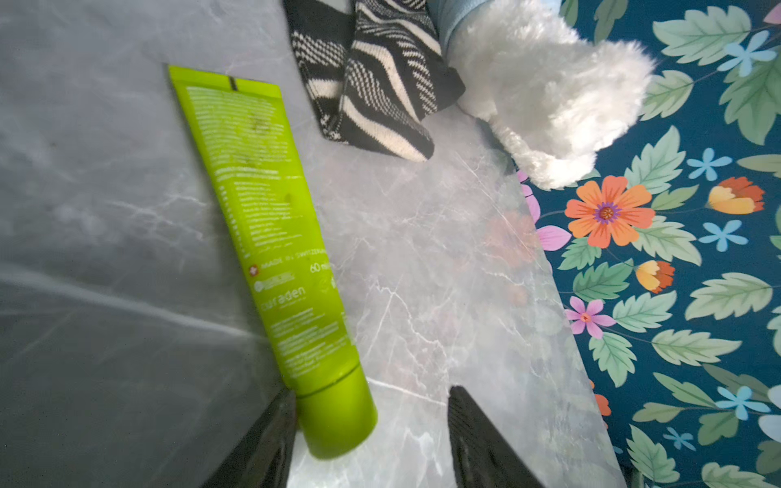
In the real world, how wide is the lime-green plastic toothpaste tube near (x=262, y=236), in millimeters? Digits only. 33
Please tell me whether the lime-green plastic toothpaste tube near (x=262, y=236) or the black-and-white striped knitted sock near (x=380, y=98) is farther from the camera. black-and-white striped knitted sock
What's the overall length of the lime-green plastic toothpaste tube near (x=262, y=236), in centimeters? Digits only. 14.7
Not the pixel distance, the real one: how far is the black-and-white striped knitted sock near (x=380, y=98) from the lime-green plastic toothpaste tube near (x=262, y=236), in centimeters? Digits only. 12.1
